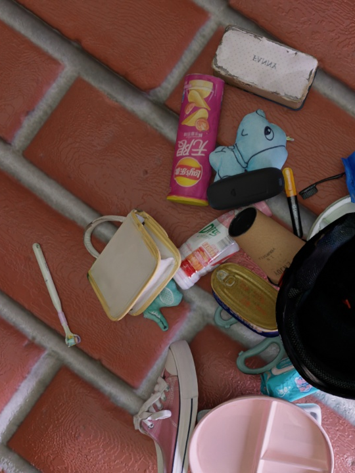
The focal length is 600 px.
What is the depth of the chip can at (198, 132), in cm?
101.1
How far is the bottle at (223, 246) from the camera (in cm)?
101.0
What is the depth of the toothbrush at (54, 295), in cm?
104.3
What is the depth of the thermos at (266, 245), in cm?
96.9
